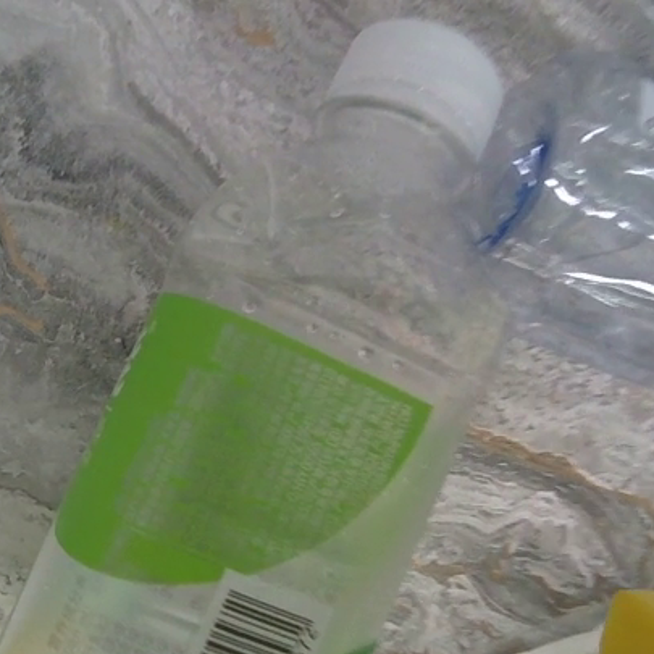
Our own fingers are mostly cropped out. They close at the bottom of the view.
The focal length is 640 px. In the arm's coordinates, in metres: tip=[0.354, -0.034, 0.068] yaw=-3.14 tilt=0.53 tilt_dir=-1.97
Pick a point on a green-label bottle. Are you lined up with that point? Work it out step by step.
Green-label bottle: at (254, 469)
Going straight down, the gripper lands at: (286, 626)
Offset right in the image: about -0.006 m
Offset up in the image: about 0.023 m
Image right, in the arm's axes = (cos(yaw), sin(yaw)) = (cos(-3.14), sin(-3.14)) = (-1.000, -0.002)
Image up, in the arm's axes = (-sin(yaw), cos(yaw)) = (0.002, -1.000)
Move = offset right * image right + offset up * image up = -0.006 * (-1.000, -0.002) + 0.023 * (0.002, -1.000) = (0.006, -0.023) m
New position = tip + move = (0.354, -0.034) + (0.006, -0.023) = (0.360, -0.057) m
Distance to move = sqrt(0.006^2 + (-0.023)^2) = 0.024 m
Lined up (within 0.02 m)? 0.024 >= 0.02, so no
